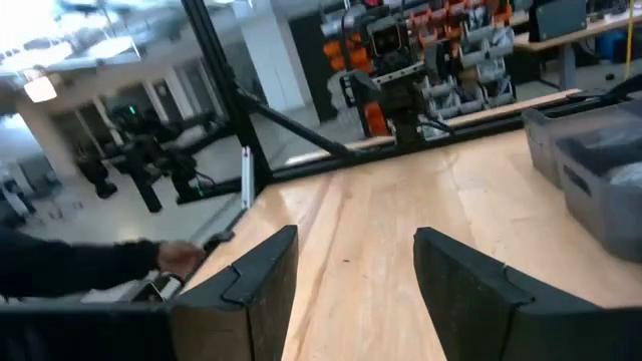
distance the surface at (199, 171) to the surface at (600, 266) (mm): 863
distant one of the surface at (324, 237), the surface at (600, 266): surface at (324, 237)
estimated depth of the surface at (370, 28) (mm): 514
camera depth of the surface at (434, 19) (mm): 1962
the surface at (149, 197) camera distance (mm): 768
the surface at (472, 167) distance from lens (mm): 548
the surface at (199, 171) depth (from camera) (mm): 905
